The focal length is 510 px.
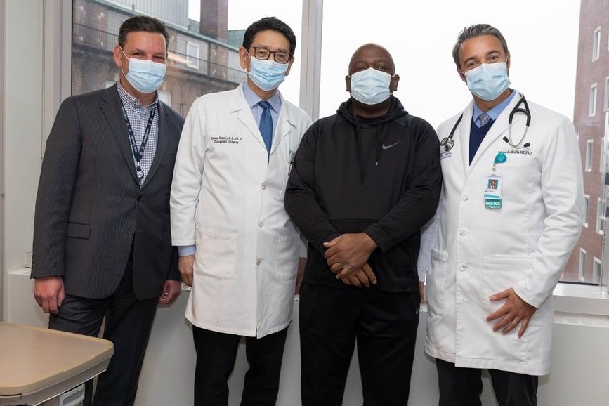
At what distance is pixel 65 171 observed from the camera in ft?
5.90

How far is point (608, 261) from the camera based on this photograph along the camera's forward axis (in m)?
2.17

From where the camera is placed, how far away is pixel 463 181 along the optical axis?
1.65 m

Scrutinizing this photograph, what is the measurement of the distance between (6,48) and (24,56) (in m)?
0.13

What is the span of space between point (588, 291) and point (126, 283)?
189 centimetres

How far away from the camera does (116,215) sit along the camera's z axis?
1.83m

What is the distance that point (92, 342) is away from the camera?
139cm

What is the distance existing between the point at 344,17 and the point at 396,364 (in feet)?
5.27

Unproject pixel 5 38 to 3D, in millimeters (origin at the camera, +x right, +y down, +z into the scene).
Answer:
(-1370, -756, 2338)

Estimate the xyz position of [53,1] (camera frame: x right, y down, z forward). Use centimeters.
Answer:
(-128, -103, 259)

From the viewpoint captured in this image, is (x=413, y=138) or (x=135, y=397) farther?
(x=135, y=397)

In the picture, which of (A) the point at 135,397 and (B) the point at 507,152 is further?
(A) the point at 135,397

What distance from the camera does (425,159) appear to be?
1708 millimetres

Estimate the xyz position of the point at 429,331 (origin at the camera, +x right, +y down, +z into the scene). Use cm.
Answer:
(43, 44, 175)

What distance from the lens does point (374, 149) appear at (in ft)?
5.62

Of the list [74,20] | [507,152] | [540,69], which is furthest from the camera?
[74,20]

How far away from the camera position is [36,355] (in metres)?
1.27

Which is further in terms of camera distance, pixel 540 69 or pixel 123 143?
pixel 540 69

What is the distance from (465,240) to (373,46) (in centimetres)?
74

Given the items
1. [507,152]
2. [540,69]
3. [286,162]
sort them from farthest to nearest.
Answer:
[540,69]
[286,162]
[507,152]

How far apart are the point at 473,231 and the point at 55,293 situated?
143 centimetres

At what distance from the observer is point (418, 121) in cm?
178

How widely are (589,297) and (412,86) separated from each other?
46.3 inches
